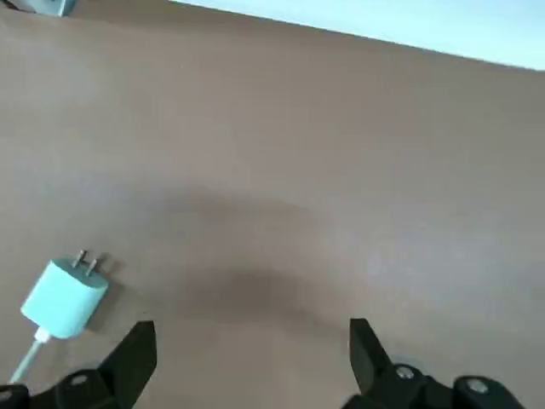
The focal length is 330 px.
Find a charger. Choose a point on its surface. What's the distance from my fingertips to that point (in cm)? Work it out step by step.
Where the fingertips would meet: at (255, 321), depth ≈ 15.6 cm
Charger: at (64, 296), depth ≈ 23.8 cm
Ahead = object depth - fingertip depth = 23.8 - 15.6 = 8.2 cm
Right of the fingertips ≈ -14.4 cm
Down from the fingertips ≈ 1.2 cm
Straight-line distance = √(ahead² + right² + down²) = √(8.2² + (-14.4)² + 1.2²) = 16.6 cm
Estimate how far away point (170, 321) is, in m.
0.25
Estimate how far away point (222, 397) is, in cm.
24.5
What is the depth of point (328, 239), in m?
0.25
